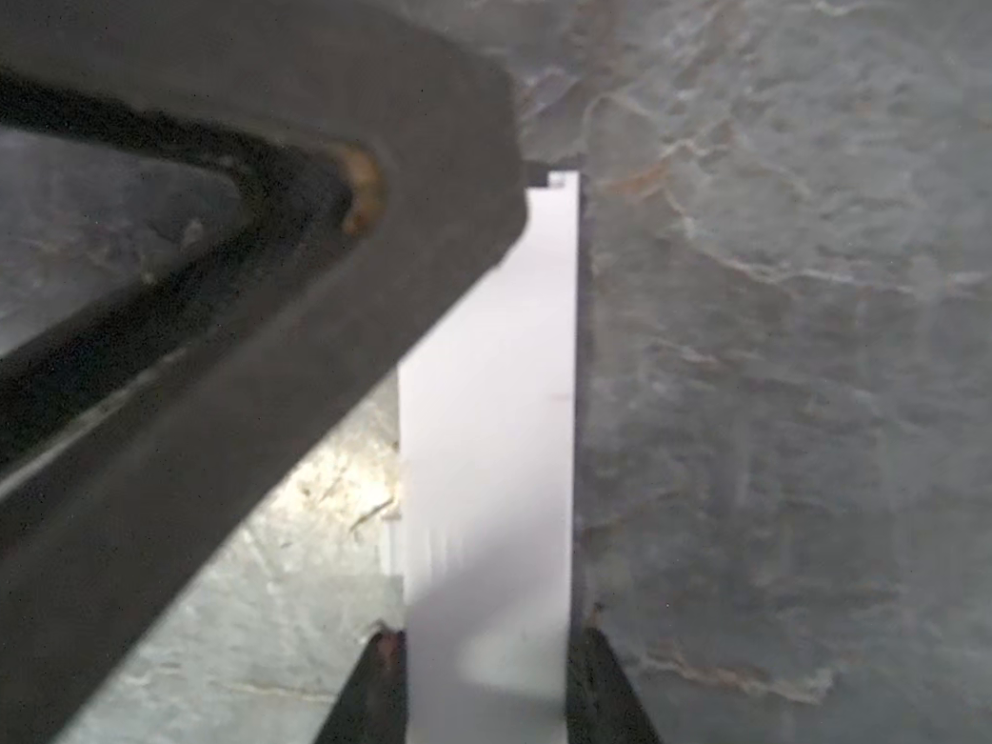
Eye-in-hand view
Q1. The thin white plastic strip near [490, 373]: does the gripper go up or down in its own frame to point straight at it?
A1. up

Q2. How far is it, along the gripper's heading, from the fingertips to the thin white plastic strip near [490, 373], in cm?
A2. 1.3 centimetres

